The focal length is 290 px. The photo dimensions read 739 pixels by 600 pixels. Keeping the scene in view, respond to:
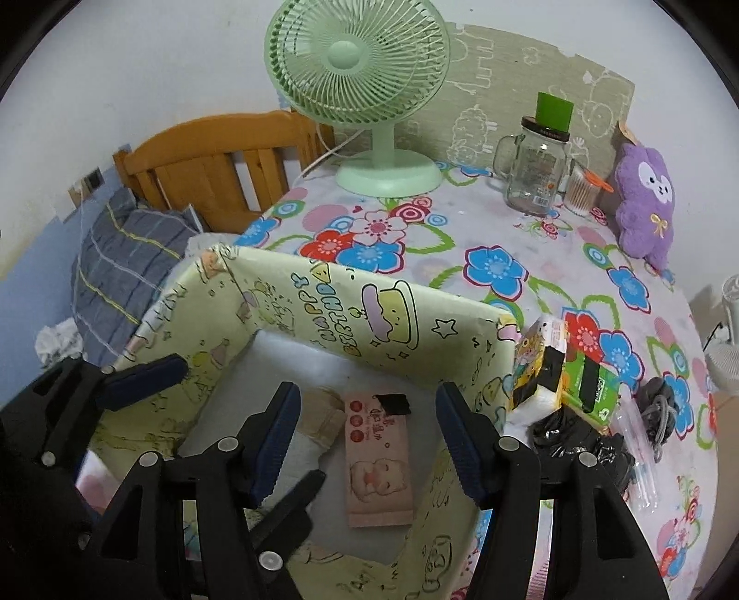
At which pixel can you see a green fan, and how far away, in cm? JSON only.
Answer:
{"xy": [365, 83], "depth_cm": 22.9}

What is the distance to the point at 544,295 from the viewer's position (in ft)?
0.848

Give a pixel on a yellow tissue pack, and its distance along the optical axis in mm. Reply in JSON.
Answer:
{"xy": [541, 365], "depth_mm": 159}

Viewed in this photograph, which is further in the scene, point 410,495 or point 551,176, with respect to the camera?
point 551,176

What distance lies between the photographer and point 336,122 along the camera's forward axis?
0.956 ft

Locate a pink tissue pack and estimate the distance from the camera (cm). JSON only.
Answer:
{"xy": [379, 462], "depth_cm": 15.9}

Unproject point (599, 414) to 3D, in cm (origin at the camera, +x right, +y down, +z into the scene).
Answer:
(17.7, 7.5, 15.4)

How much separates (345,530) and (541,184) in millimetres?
439

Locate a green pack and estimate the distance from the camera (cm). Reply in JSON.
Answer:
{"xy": [596, 383], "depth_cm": 16.9}

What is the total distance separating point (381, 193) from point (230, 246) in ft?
0.902

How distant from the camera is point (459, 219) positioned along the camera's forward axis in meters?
0.344

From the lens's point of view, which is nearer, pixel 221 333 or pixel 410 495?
pixel 410 495

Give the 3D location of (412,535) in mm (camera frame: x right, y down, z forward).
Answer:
(26, 128, 129)

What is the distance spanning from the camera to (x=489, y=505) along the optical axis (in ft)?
0.199

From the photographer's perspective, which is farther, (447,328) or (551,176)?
(551,176)

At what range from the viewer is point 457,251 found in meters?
0.304

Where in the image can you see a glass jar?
(536,171)

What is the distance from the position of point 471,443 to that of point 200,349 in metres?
0.180

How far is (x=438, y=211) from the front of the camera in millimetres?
358

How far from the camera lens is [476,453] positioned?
7.1 cm

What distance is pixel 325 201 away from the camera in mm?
385

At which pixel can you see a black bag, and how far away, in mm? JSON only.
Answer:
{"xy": [568, 434], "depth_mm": 147}

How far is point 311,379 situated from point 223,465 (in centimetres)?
14.3
